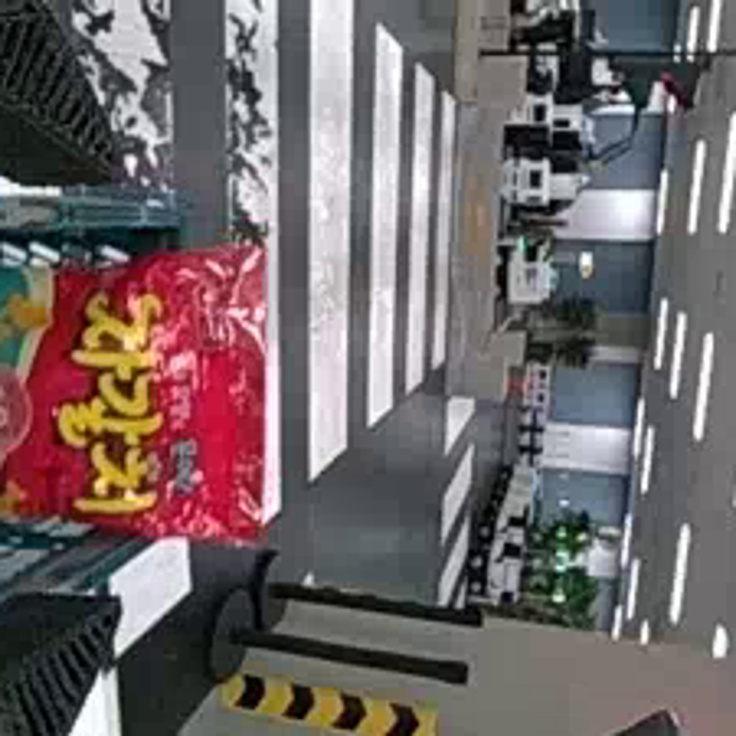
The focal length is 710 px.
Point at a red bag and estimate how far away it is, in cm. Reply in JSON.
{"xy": [57, 387], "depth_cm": 37.8}
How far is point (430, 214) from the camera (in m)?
5.359
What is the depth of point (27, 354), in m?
0.375
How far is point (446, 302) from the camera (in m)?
6.387
